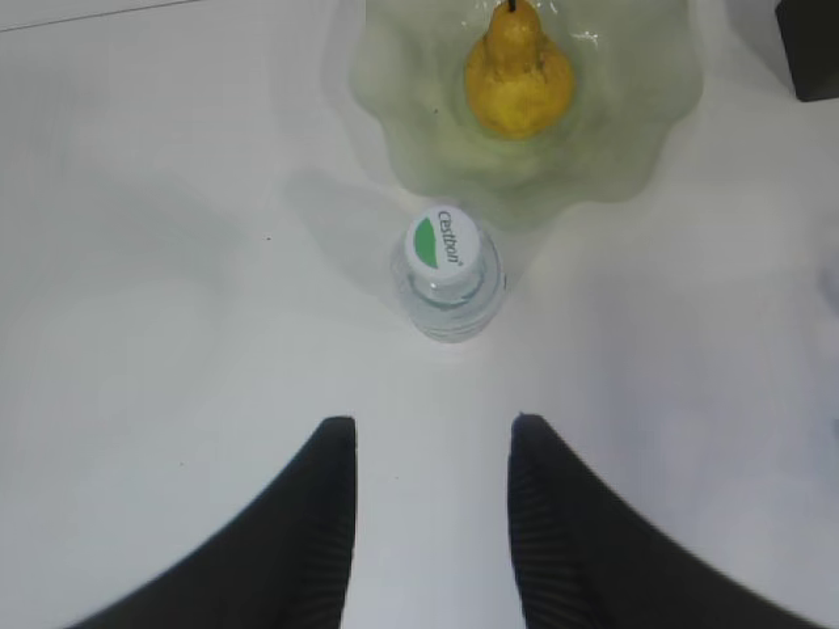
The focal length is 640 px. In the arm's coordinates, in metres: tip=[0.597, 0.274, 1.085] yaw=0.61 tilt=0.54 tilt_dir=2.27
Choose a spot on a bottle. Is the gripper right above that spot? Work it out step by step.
Bottle: pixel (446, 269)
Going straight down, the gripper lands at: (450, 421)
Offset right in the image ≈ 0.000 m
Offset up in the image ≈ 0.065 m
Image right, in the arm's axes = (cos(yaw), sin(yaw)) = (cos(0.61), sin(0.61)) = (0.820, 0.573)
Image up, in the arm's axes = (-sin(yaw), cos(yaw)) = (-0.573, 0.820)
Move = offset right × image right + offset up × image up = 0.000 × (0.820, 0.573) + 0.065 × (-0.573, 0.820) = (-0.037, 0.053) m
Target = tip + move = (0.597, 0.274) + (-0.037, 0.053) = (0.560, 0.327) m
Distance to move = √((-0.037)² + 0.053²) = 0.065 m
Lined up (within 0.02 m)? 0.065 ≥ 0.02, so no
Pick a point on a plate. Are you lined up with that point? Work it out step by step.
Plate: pixel (393, 118)
Going straight down, the gripper lands at: (450, 421)
Offset right in the image ≈ -0.037 m
Offset up in the image ≈ 0.198 m
Image right, in the arm's axes = (cos(yaw), sin(yaw)) = (cos(0.61), sin(0.61)) = (0.820, 0.573)
Image up, in the arm's axes = (-sin(yaw), cos(yaw)) = (-0.573, 0.820)
Move = offset right × image right + offset up × image up = -0.037 × (0.820, 0.573) + 0.198 × (-0.573, 0.820) = (-0.144, 0.141) m
Target = tip + move = (0.597, 0.274) + (-0.144, 0.141) = (0.453, 0.415) m
Distance to move = √((-0.144)² + 0.141²) = 0.202 m
Lined up (within 0.02 m)? 0.202 ≥ 0.02, so no
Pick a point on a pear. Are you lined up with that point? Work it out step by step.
Pear: pixel (519, 85)
Going straight down, the gripper lands at: (450, 421)
Offset right in the image ≈ 0.042 m
Offset up in the image ≈ 0.204 m
Image right, in the arm's axes = (cos(yaw), sin(yaw)) = (cos(0.61), sin(0.61)) = (0.820, 0.573)
Image up, in the arm's axes = (-sin(yaw), cos(yaw)) = (-0.573, 0.820)
Move = offset right × image right + offset up × image up = 0.042 × (0.820, 0.573) + 0.204 × (-0.573, 0.820) = (-0.082, 0.191) m
Target = tip + move = (0.597, 0.274) + (-0.082, 0.191) = (0.515, 0.465) m
Distance to move = √((-0.082)² + 0.191²) = 0.208 m
Lined up (within 0.02 m)? 0.208 ≥ 0.02, so no
